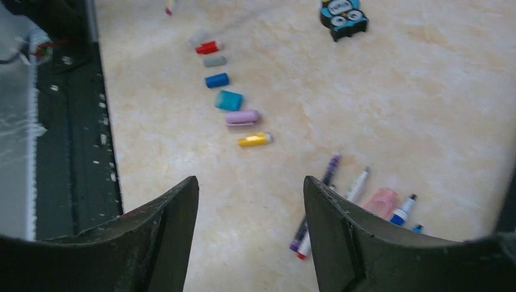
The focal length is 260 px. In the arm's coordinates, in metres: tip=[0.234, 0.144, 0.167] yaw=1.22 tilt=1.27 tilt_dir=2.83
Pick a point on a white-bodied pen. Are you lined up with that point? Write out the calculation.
White-bodied pen: at (355, 190)
Where the gripper would land, going straight down: (273, 220)
Offset right in the picture ≈ 0.090 m
Offset up in the picture ≈ 0.028 m
Picture right, in the arm's axes = (cos(yaw), sin(yaw)) = (cos(1.22), sin(1.22)) = (0.344, 0.939)
Picture up, in the arm's axes = (-sin(yaw), cos(yaw)) = (-0.939, 0.344)
Move = offset right * picture right + offset up * picture up = 0.090 * (0.344, 0.939) + 0.028 * (-0.939, 0.344) = (0.005, 0.094) m
New position = tip + move = (0.234, 0.144) + (0.005, 0.094) = (0.239, 0.238) m
Distance to move = sqrt(0.005^2 + 0.094^2) = 0.094 m
Lined up (within 0.02 m)? 0.094 >= 0.02, so no
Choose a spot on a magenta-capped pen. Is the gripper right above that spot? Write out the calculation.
Magenta-capped pen: at (242, 118)
Where the gripper would land, going straight down: (273, 220)
Offset right in the picture ≈ -0.034 m
Offset up in the picture ≈ 0.122 m
Picture right, in the arm's axes = (cos(yaw), sin(yaw)) = (cos(1.22), sin(1.22)) = (0.344, 0.939)
Picture up, in the arm's axes = (-sin(yaw), cos(yaw)) = (-0.939, 0.344)
Move = offset right * picture right + offset up * picture up = -0.034 * (0.344, 0.939) + 0.122 * (-0.939, 0.344) = (-0.126, 0.010) m
New position = tip + move = (0.234, 0.144) + (-0.126, 0.010) = (0.108, 0.154) m
Distance to move = sqrt((-0.126)^2 + 0.010^2) = 0.126 m
Lined up (within 0.02 m)? 0.126 >= 0.02, so no
